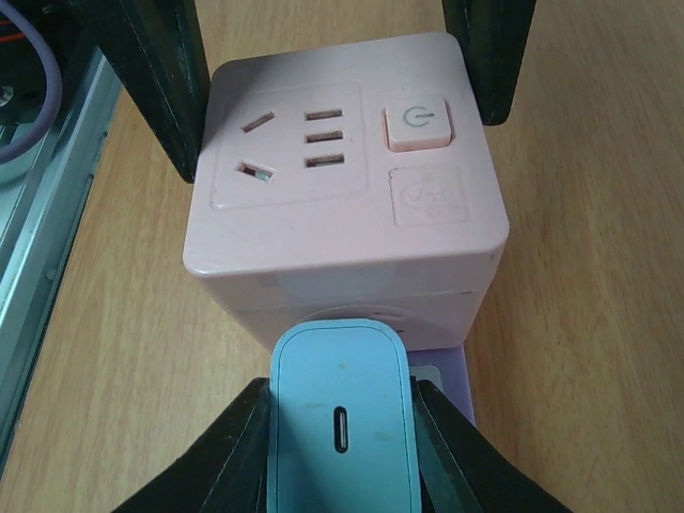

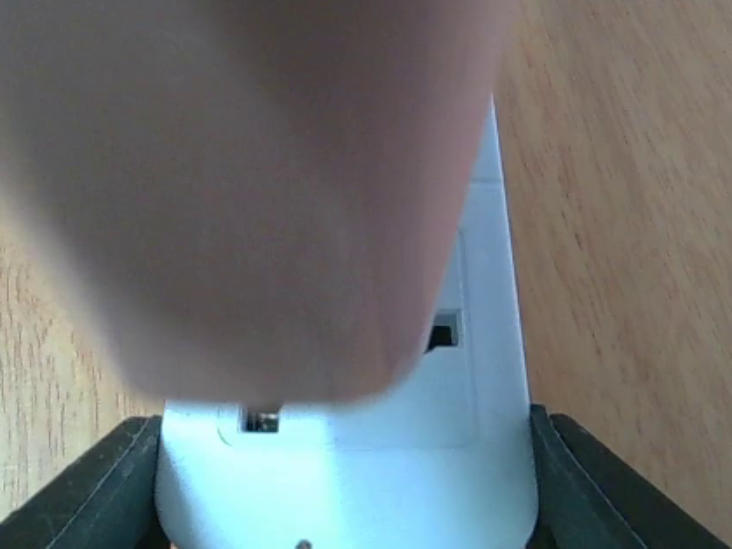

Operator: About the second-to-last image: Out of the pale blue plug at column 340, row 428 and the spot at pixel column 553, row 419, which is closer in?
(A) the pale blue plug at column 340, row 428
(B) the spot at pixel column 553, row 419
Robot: (A) the pale blue plug at column 340, row 428
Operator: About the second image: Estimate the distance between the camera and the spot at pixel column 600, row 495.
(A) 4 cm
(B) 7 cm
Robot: (B) 7 cm
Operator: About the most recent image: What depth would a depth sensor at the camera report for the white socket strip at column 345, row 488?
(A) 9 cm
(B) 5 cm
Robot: (A) 9 cm
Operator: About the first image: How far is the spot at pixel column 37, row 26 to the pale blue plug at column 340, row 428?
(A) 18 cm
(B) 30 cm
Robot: (B) 30 cm
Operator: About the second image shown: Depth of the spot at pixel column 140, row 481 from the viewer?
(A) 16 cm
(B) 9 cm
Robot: (B) 9 cm
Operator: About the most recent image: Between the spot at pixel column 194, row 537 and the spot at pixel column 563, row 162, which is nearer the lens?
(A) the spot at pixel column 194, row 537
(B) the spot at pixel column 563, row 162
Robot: (A) the spot at pixel column 194, row 537
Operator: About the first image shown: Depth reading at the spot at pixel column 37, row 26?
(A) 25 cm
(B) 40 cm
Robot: (A) 25 cm
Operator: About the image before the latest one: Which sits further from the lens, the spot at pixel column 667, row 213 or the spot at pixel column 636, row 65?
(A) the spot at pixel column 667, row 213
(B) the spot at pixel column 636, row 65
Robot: (B) the spot at pixel column 636, row 65
